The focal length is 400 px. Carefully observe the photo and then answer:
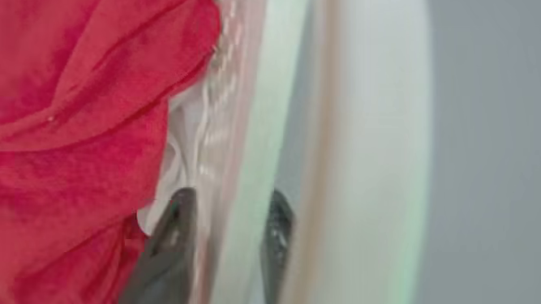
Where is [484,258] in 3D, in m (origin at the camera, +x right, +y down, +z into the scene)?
(0.120, 0.060, 0.239)

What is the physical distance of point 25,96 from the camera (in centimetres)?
15.7

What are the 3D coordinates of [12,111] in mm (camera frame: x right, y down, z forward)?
(-107, -17, 156)

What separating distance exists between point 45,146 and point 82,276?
5.9 cm

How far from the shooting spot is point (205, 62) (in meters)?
0.178

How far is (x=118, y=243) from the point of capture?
0.178 m

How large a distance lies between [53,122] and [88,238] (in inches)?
2.04

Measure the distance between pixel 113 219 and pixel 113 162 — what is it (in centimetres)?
2.5

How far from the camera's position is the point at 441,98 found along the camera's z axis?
0.788 ft

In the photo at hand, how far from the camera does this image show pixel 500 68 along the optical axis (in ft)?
0.811

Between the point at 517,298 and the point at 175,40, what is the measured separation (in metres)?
0.233

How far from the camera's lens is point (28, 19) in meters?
0.161

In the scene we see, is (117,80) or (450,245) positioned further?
(450,245)

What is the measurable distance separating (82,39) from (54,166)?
5.5 cm

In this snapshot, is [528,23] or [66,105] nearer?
[66,105]

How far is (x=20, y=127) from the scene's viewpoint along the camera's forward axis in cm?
15.2

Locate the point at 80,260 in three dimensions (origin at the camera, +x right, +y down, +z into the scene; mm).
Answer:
(-84, 48, 169)

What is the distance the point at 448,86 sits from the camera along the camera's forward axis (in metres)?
0.242

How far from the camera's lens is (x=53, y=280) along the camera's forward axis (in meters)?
0.163

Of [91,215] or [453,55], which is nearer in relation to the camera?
[91,215]
